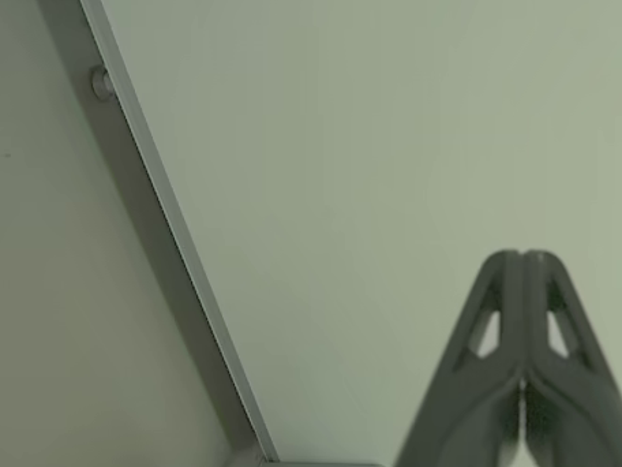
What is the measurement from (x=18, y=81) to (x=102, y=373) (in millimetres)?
314

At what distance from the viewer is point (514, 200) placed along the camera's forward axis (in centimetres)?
64.8

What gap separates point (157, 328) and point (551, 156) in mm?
538

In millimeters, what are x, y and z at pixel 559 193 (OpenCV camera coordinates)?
(244, -42, 625)

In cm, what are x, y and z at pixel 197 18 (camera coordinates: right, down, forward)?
(-9.9, -19.8, 65.8)

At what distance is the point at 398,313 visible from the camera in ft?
2.563

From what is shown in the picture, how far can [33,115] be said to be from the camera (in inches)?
28.59

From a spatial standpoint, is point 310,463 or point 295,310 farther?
point 310,463

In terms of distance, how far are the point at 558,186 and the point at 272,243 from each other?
0.326 meters

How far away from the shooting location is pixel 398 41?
23.67 inches

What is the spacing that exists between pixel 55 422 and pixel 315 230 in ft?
1.044

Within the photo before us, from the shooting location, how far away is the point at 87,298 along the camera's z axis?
0.792 m

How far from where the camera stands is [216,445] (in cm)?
100.8

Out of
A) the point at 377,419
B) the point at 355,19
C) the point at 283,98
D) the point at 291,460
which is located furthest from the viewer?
the point at 291,460

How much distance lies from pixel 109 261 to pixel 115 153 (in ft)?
0.398

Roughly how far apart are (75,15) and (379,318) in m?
0.457

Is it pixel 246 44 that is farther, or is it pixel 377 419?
pixel 377 419

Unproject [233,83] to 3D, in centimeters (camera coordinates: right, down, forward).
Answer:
(-6.9, -14.5, 68.3)

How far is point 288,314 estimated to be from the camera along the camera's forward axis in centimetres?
83.4

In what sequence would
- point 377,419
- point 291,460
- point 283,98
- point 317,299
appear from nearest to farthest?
point 283,98 → point 317,299 → point 377,419 → point 291,460

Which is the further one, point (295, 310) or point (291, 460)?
point (291, 460)

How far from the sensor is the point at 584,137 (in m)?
0.585

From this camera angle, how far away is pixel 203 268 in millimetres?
835
